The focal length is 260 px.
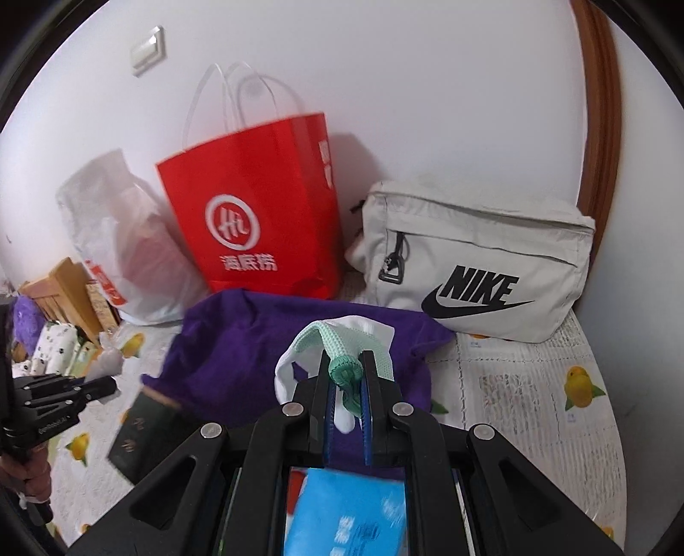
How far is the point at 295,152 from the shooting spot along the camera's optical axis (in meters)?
0.255

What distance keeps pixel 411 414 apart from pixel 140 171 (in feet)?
2.054

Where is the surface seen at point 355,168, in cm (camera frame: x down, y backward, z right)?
(-19.2, -38.3, 1.3)

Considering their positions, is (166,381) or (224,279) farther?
(224,279)

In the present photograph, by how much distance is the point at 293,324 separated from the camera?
14.84 inches

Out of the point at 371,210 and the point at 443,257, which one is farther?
the point at 371,210

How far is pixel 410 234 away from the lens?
0.305 metres

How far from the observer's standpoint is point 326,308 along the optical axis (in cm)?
36.0

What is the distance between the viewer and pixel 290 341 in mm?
356

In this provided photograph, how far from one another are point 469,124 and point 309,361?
39.7 cm

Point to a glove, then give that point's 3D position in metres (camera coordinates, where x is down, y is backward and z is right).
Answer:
(342, 368), at (0.030, -0.099, -0.002)

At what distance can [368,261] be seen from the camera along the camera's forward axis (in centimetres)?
35.7

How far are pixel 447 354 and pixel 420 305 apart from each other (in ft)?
0.237

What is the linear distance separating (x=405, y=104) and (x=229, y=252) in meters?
0.340

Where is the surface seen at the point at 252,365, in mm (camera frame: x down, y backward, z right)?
(99, -325, -127)

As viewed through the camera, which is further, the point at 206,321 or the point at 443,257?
the point at 206,321

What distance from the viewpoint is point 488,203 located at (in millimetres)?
267

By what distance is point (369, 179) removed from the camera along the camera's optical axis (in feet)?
1.287
